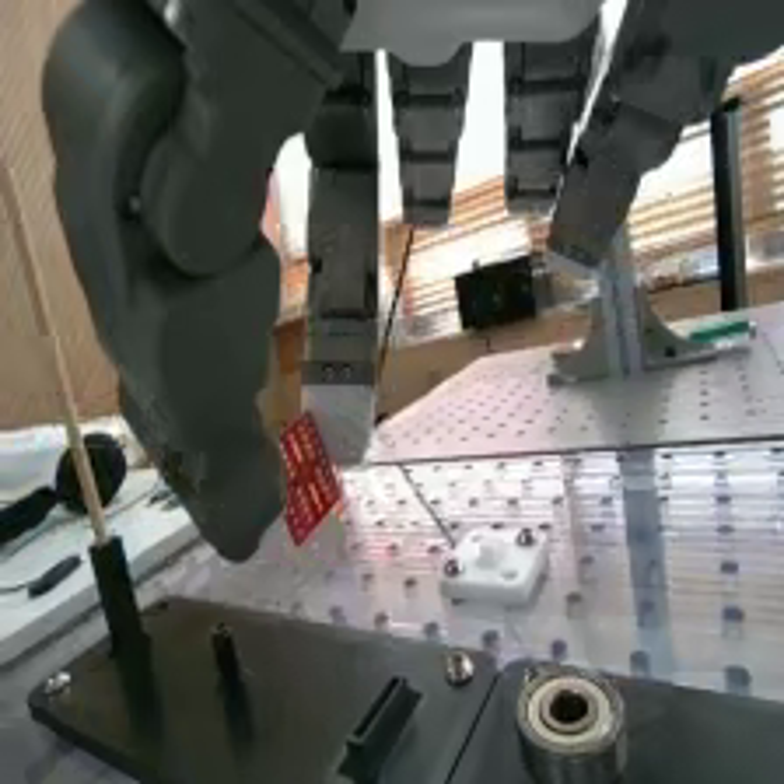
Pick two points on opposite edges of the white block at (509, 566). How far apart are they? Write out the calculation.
Real span: about 4.1 cm
Opposite edges: (447, 561), (545, 570)
Apparent span = sqrt((545 - 447)^2 + (570 - 561)^2) = 98 px
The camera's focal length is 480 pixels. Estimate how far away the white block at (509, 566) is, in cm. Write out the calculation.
Distance from the camera = focal length * real span / apparent span = 480 * 4.1 / 98 = 20.1 cm
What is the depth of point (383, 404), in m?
3.063
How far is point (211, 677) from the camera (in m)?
0.188
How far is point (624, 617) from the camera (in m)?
0.167
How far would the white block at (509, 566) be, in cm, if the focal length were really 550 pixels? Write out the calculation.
Distance from the camera = focal length * real span / apparent span = 550 * 4.1 / 98 = 23.0 cm
